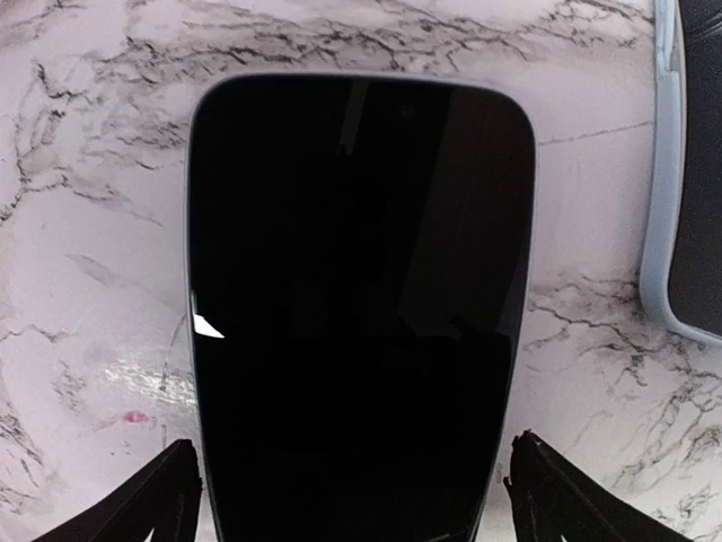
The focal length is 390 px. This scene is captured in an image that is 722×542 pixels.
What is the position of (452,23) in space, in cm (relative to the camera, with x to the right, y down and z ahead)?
(3.0, -7.1, 9.6)

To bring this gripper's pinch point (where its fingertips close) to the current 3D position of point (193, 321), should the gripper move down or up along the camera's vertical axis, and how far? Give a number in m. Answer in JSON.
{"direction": "up", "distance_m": 0.039}

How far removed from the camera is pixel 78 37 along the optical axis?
3.67 inches

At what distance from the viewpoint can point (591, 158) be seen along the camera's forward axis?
9.8 cm

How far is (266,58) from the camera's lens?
9.5 centimetres

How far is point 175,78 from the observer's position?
9.5 cm

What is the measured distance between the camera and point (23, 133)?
9.5 cm

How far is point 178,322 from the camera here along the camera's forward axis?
0.099 m

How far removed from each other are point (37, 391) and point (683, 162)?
22.3cm

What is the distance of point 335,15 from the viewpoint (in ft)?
0.312

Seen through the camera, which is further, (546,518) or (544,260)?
(544,260)

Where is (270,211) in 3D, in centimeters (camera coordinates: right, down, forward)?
(-1.9, -1.3, 8.9)

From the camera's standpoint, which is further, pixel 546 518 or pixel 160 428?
pixel 160 428

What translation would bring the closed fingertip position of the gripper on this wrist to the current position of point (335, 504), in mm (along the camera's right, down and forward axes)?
(-6, 15, 3)

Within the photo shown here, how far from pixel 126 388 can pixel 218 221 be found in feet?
0.197

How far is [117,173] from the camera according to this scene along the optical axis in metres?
0.096

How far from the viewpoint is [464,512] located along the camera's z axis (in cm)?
10.1

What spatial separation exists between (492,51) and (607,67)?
0.043m

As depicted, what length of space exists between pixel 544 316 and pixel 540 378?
19 mm

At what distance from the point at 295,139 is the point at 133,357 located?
0.249ft

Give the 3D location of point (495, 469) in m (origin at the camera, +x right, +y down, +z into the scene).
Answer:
(0.044, 0.061, 0.102)

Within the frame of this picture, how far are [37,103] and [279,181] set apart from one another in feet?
0.319

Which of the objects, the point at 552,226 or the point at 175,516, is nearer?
the point at 175,516

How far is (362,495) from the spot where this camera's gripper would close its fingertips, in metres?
0.012

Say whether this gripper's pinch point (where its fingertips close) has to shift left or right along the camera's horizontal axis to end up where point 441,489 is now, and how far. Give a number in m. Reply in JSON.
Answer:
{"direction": "right", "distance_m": 0.025}
